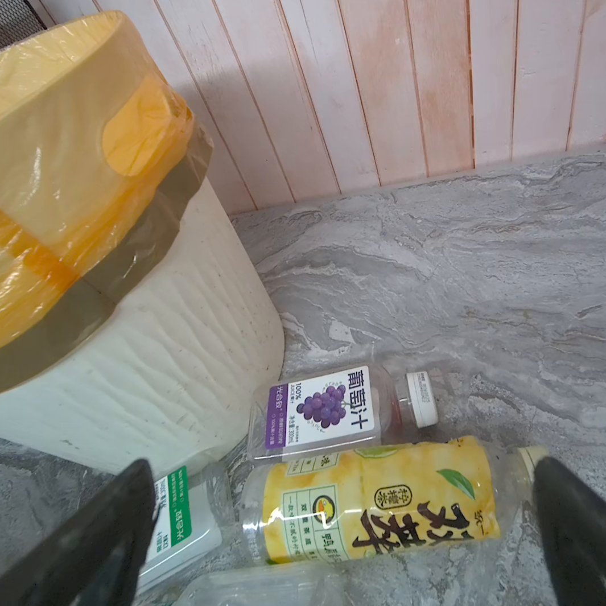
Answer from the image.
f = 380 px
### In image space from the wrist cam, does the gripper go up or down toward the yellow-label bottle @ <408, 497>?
down

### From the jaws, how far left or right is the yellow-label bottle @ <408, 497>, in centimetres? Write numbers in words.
right: four centimetres

